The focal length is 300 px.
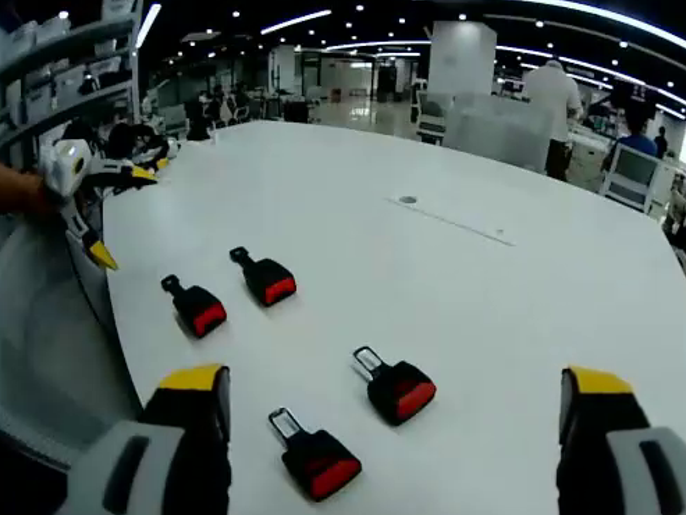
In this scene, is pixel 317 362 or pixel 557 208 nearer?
pixel 317 362

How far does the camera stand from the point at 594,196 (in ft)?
2.18

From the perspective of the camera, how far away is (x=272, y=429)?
0.19 meters

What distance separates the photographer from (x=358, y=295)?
0.29 meters

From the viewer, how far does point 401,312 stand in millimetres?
284

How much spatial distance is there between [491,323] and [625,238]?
650 mm

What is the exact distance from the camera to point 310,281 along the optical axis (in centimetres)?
29.6

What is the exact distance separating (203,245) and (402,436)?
273 millimetres

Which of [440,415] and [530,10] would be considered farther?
[530,10]

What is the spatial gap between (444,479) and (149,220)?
0.41 metres

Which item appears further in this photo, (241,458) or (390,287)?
(390,287)

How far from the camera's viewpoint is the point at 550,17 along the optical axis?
216.0cm

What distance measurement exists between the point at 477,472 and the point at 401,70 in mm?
4412

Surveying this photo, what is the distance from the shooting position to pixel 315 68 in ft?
12.09

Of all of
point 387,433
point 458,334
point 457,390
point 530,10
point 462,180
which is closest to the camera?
point 387,433

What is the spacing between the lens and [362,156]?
1.660ft

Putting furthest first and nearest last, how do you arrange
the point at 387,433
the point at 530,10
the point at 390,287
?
1. the point at 530,10
2. the point at 390,287
3. the point at 387,433

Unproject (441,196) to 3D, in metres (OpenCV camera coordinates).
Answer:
(0.160, -0.099, 0.453)

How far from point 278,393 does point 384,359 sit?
9.6cm

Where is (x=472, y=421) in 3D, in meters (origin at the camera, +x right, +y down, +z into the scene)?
(0.106, 0.144, 0.208)

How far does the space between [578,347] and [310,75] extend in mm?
4506

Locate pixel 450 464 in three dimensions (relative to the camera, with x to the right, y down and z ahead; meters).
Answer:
(0.078, 0.167, 0.181)

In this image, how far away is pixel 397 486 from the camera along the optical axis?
0.548ft
